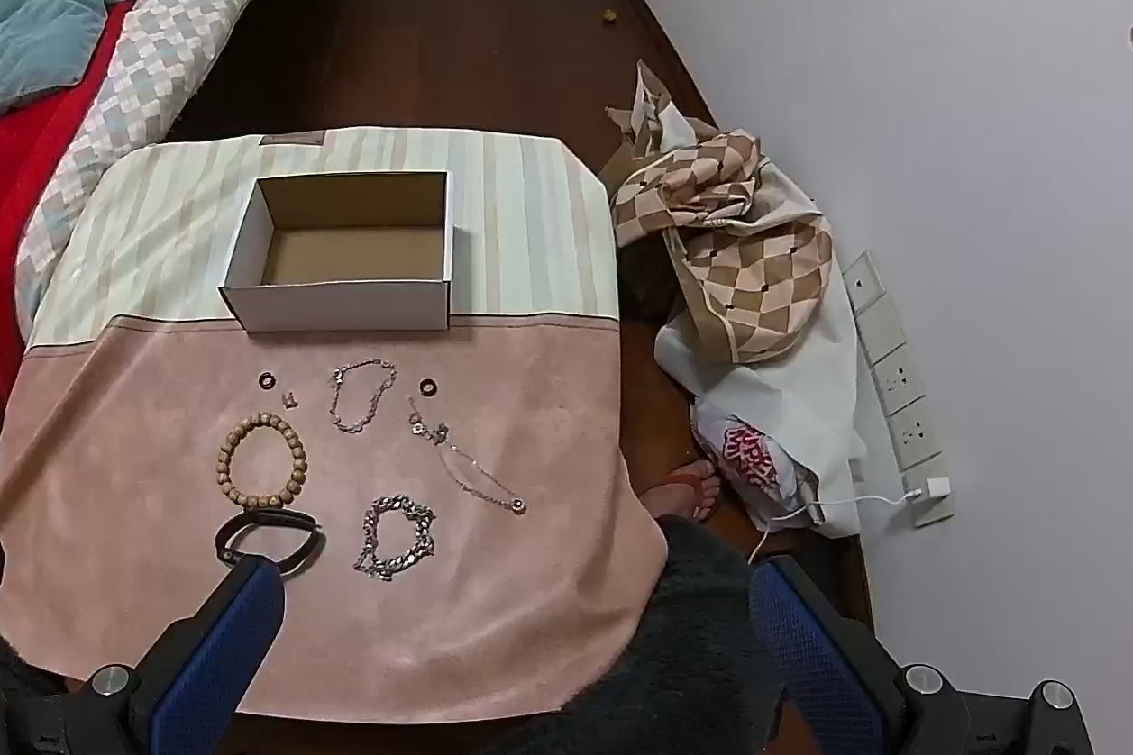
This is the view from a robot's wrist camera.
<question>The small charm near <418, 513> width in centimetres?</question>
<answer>5.2 cm</answer>
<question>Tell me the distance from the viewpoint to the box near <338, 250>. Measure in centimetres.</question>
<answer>47.3 cm</answer>
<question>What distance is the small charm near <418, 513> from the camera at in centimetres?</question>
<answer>38.5 cm</answer>
